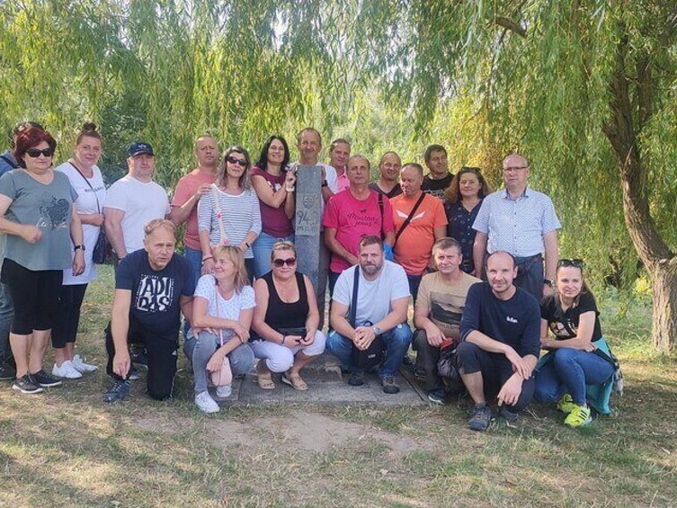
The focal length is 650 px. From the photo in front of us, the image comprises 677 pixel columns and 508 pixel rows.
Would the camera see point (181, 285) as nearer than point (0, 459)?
No

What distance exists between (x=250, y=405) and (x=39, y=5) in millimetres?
3885

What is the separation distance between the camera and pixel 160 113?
6.01m

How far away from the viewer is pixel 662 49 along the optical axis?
5.38 metres

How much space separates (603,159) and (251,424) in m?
4.17

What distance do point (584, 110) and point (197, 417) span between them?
356cm

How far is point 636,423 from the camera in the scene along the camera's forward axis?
449 centimetres

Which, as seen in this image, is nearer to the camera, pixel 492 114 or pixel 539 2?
pixel 539 2

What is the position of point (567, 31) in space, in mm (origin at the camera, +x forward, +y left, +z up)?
(4656, -1640, 1595)

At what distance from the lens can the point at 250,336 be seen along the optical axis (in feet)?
15.4

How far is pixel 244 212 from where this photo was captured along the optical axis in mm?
4874

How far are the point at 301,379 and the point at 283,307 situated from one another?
58 cm

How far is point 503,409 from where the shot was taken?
4284mm

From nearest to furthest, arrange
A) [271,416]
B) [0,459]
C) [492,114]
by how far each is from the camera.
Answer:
[0,459] < [271,416] < [492,114]

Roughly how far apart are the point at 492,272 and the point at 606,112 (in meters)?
1.79

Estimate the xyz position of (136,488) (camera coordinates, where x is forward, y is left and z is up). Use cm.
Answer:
(310, 96, -112)

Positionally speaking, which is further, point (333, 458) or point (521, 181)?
point (521, 181)

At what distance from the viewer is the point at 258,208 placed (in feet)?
16.3

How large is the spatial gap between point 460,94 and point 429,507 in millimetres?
4063

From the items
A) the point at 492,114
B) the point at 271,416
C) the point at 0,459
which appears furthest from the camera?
the point at 492,114

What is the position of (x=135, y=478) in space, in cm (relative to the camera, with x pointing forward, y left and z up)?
(320, 100, -111)

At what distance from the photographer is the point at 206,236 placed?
4.81 meters

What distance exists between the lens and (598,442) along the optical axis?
399 cm
